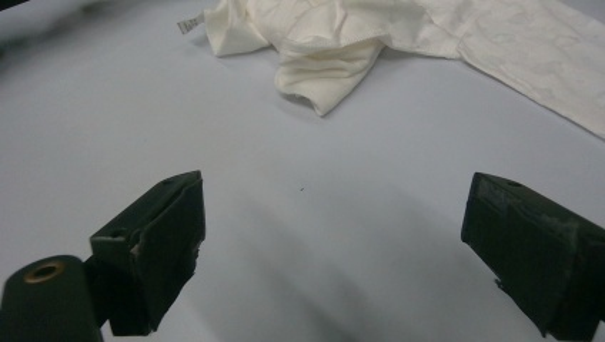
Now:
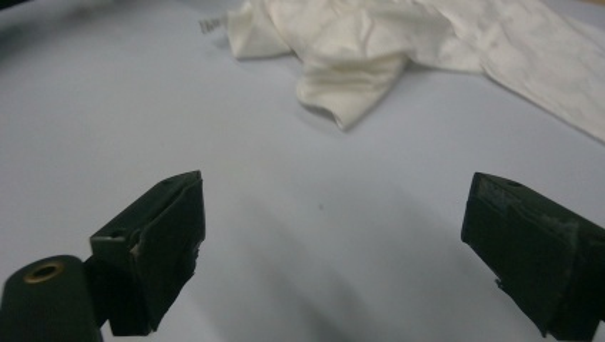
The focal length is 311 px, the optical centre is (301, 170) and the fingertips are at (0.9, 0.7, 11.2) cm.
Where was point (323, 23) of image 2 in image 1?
[297, 15]
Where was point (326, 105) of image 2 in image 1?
[304, 93]
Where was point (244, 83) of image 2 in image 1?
[225, 78]
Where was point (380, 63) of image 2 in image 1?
[354, 50]
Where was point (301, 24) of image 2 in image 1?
[278, 18]
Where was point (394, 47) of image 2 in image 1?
[368, 34]
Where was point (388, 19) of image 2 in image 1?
[362, 9]
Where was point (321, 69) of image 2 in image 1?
[296, 57]
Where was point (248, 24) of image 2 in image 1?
[226, 21]
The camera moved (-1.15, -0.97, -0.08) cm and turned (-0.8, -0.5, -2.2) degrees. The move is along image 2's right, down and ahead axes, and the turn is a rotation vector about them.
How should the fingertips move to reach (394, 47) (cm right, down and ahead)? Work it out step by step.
Match in image 1: (368, 34)
Lens distortion: small
Without the rotation = (368, 34) rotated by (0.8, 0.5, 2.2) degrees = (377, 31)
Disparity in x = 377 − 394 = -17 px
Pixels from centre = 377 − 301 = 76 px
Depth = (focal length × move right − pixels from centre × move ahead) ÷ disparity = (311 × (-1.15) − 76 × (-0.08)) ÷ (-17) = (-357.65 − (-6.08)) ÷ (-17) = -351.57 ÷ (-17) = 20.7 cm
Right of the camera = (x − centre x) × depth ÷ focal length = (394 − 301) × 20.7 ÷ 311 = 6.2 cm
Down from the camera = (y − centre y) × depth ÷ focal length = (47 − 170) × 20.7 ÷ 311 = -8.2 cm
Offset = (right, down, depth) − fingertips = (6.2, -8.2, 20.7) − (0.9, 0.7, 11.2) = (5.3, -8.9, 9.5) cm
Between the fingers? no
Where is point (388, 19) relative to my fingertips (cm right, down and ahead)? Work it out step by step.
Match in image 1: (362, 9)
Lens distortion: small
Without the rotation = (362, 9) rotated by (0.8, 0.5, 2.2) degrees = (372, 6)
Disparity in x = 372 − 388 = -16 px
Pixels from centre = 372 − 301 = 71 px
Depth = (focal length × move right − pixels from centre × move ahead) ÷ disparity = (311 × (-1.15) − 71 × (-0.08)) ÷ (-16) = (-357.65 − (-5.68)) ÷ (-16) = -351.97 ÷ (-16) = 22.0 cm
Right of the camera = (x − centre x) × depth ÷ focal length = (388 − 301) × 22.0 ÷ 311 = 6.2 cm
Down from the camera = (y − centre y) × depth ÷ focal length = (19 − 170) × 22.0 ÷ 311 = -10.7 cm
Offset = (right, down, depth) − fingertips = (6.2, -10.7, 22.0) − (0.9, 0.7, 11.2) = (5.3, -11.4, 10.8) cm
Between the fingers? no
